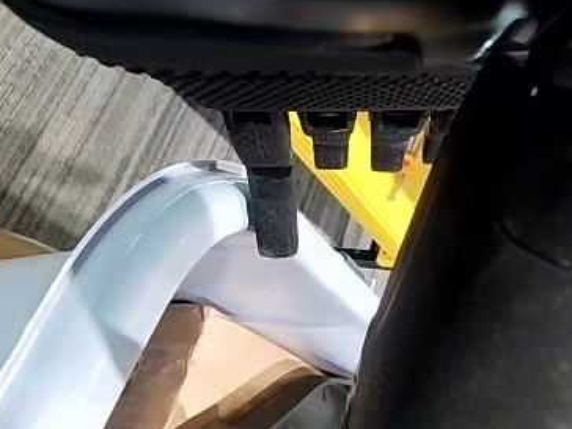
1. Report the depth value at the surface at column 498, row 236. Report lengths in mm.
55
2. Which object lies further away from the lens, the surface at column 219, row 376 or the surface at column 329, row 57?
surface at column 219, row 376
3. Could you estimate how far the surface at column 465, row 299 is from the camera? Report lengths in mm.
60
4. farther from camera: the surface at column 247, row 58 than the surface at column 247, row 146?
no
